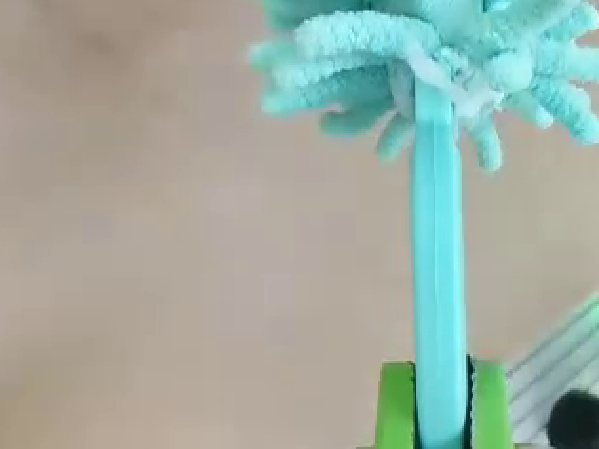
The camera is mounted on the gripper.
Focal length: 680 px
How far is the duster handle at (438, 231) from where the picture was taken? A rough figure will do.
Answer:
The distance between the camera and the duster handle at (438, 231) comes out to 5in.
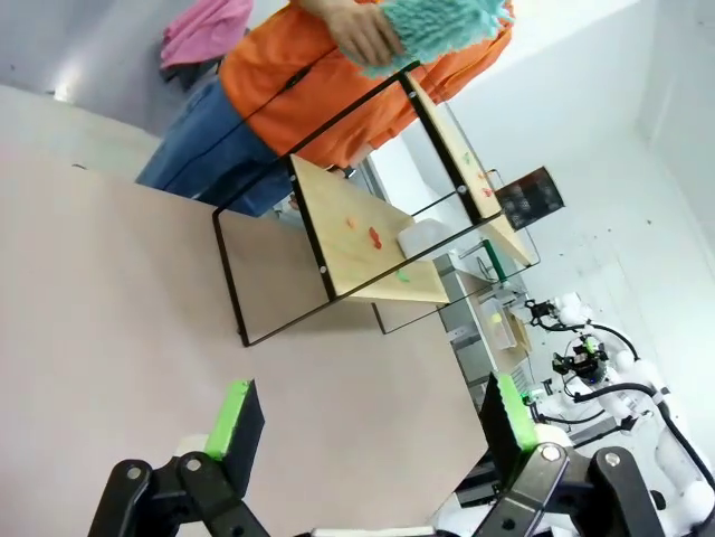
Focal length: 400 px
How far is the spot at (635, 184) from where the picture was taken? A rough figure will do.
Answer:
The distance between the camera and the spot at (635, 184) comes out to 135in.
